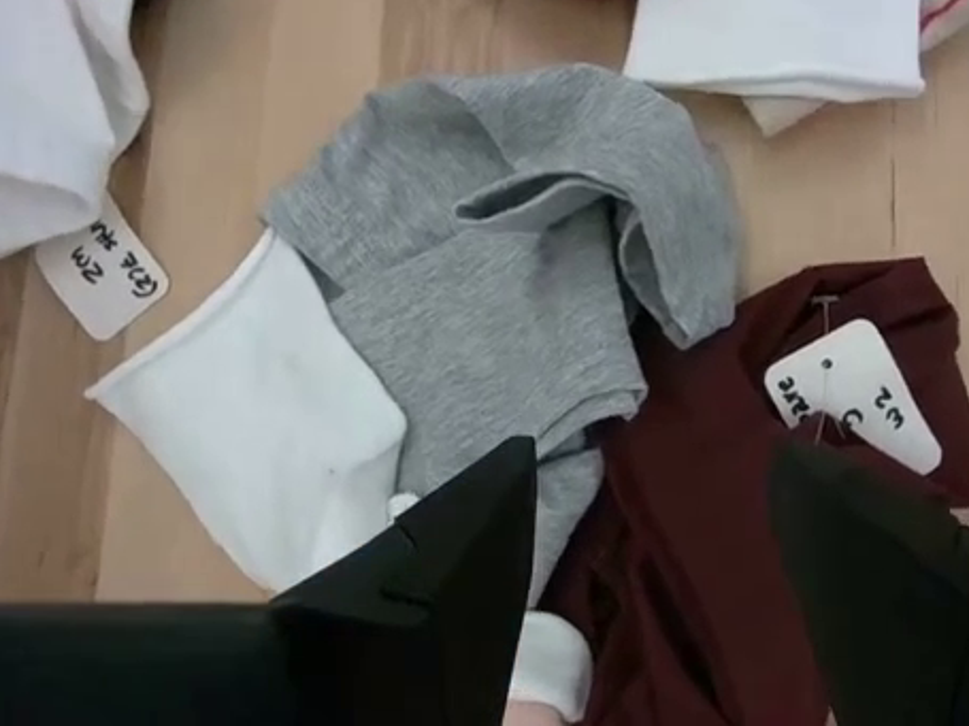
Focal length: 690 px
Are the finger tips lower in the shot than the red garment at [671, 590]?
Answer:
no
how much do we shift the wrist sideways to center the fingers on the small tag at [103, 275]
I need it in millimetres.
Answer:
left by 185 mm
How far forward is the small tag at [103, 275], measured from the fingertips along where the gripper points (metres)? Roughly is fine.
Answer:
around 0.15 m
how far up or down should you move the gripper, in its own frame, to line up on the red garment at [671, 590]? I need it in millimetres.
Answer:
down by 61 mm
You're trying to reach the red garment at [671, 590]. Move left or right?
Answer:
right
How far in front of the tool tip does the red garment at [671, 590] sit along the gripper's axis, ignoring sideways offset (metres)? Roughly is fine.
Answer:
around 0.05 m
